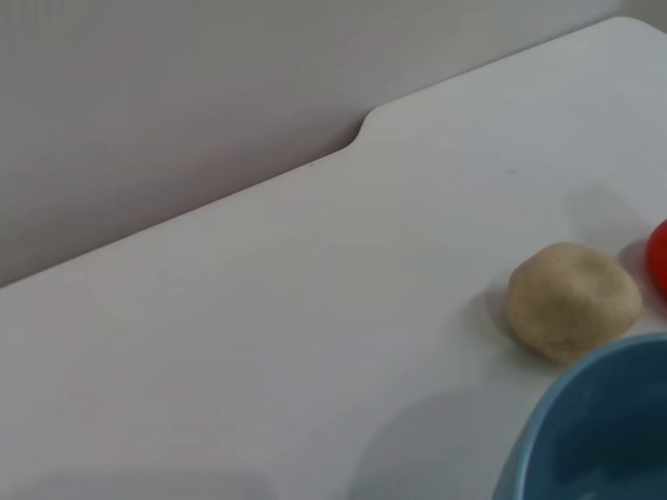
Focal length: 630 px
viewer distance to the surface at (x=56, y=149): 11.7 inches
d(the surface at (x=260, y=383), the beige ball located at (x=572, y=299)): 6.0 inches
